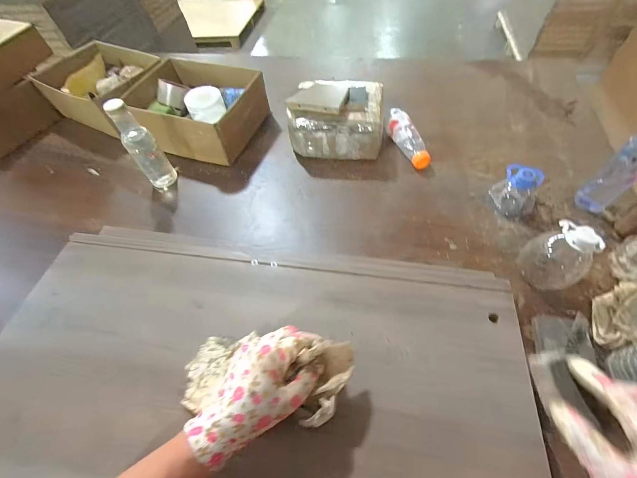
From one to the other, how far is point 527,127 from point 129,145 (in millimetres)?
932

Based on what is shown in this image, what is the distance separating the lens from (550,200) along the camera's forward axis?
62.4 cm

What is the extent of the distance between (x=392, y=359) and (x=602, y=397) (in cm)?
19.2

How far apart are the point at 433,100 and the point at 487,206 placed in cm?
37.3

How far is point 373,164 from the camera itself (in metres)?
0.711

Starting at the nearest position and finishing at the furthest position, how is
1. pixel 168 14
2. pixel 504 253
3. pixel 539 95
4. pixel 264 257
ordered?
1. pixel 264 257
2. pixel 504 253
3. pixel 539 95
4. pixel 168 14

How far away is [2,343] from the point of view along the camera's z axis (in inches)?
15.82

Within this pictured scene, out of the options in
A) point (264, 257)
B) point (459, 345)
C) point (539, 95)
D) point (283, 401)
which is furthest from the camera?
point (539, 95)

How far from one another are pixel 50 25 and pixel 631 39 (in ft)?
9.728

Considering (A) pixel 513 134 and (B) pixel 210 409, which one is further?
(A) pixel 513 134

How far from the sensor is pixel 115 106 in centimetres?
54.9

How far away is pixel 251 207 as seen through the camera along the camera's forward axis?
26.07 inches

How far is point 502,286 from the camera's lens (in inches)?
15.94

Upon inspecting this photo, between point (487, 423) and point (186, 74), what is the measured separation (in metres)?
1.004

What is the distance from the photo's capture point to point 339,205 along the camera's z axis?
2.151 ft

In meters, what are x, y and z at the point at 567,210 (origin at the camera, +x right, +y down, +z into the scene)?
(0.516, -0.060, 0.603)

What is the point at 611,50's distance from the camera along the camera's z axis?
1.760 m

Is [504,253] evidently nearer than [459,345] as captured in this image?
No

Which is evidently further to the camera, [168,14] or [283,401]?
[168,14]

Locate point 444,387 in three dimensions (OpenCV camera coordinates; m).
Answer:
(0.154, 0.182, 0.357)

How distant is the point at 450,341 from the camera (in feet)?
1.222

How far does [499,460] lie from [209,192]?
68.0 centimetres

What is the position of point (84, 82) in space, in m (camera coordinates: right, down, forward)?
(-0.632, -0.422, 0.784)
